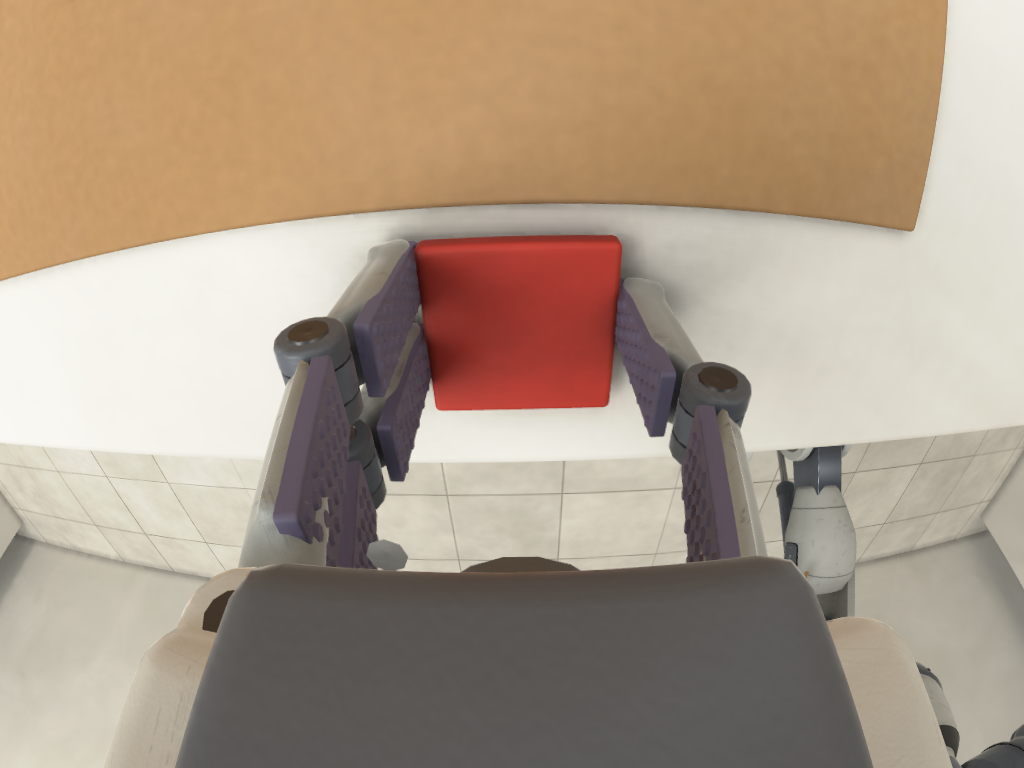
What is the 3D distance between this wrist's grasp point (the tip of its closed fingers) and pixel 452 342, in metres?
0.023

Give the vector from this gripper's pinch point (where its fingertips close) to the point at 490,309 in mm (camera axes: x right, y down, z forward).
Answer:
(-8, -8, 6)

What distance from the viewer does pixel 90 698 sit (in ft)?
3.685

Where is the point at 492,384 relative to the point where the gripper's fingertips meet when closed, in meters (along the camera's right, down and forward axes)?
(-0.008, 0.012, 0.021)

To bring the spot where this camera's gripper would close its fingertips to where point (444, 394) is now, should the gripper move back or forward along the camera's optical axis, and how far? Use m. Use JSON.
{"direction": "forward", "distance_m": 0.023}

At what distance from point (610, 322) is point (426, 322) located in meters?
0.052

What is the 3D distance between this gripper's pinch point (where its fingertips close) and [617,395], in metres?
0.051

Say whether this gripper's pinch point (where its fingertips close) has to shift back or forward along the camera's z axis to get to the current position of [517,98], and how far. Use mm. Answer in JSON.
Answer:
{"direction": "back", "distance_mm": 22}

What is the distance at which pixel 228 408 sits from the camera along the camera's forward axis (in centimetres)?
17.3

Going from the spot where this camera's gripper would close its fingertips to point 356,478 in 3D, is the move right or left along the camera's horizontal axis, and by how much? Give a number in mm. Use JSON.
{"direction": "left", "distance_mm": 33}

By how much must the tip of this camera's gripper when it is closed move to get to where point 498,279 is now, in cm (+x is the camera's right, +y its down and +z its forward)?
(-0.6, -1.6, 0.1)

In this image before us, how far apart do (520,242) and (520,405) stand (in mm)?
52

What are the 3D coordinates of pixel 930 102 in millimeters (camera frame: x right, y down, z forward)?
(126, -84, 99)

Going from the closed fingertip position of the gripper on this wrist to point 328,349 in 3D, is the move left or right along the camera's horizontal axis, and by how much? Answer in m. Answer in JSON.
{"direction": "left", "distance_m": 0.035}

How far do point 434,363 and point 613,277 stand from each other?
0.187ft

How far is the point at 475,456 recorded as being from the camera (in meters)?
0.184

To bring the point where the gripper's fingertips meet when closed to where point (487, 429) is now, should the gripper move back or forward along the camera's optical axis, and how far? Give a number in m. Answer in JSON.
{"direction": "forward", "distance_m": 0.045}

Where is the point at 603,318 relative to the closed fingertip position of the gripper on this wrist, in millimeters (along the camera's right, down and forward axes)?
(23, -6, 7)

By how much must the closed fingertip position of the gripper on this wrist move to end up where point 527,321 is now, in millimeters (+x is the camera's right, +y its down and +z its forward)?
(2, -5, 8)

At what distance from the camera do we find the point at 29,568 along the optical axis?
1.515 metres
